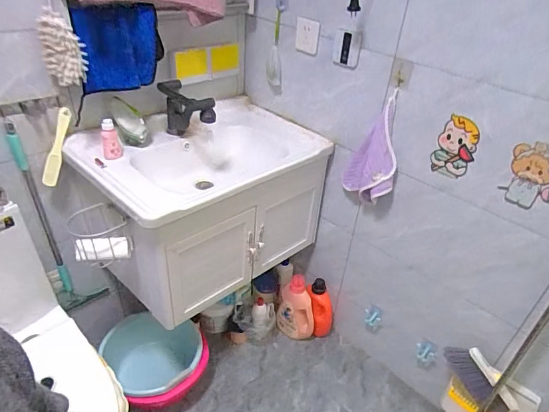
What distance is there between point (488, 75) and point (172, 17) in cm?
81.2

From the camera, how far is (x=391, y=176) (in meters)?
1.18

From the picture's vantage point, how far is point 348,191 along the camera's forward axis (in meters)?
1.34

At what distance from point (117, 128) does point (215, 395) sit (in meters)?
0.99

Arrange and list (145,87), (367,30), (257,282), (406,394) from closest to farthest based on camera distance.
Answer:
(367,30)
(145,87)
(406,394)
(257,282)

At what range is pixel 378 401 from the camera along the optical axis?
4.853ft

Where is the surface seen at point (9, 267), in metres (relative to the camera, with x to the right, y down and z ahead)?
(-0.719, 0.173, 1.109)

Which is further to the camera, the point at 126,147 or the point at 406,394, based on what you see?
the point at 406,394

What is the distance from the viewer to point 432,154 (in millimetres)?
1105

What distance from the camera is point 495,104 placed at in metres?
0.94

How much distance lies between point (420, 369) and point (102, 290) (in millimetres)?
1224

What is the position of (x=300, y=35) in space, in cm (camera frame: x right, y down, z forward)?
(8.2, -51.0, 127.7)

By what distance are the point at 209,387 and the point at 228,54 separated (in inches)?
46.53

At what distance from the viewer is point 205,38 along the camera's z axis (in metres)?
1.23

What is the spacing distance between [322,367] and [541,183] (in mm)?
1062

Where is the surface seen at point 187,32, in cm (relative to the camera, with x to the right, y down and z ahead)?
(-23.8, -47.5, 118.6)

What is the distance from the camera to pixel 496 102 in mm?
940

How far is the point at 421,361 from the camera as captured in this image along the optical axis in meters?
1.42

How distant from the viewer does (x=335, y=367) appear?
1583mm

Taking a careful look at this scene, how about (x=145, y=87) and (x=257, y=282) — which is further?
(x=257, y=282)

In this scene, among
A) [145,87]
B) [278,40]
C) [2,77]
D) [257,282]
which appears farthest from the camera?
[257,282]

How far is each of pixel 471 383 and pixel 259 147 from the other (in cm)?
105.4

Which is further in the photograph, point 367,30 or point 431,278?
point 431,278
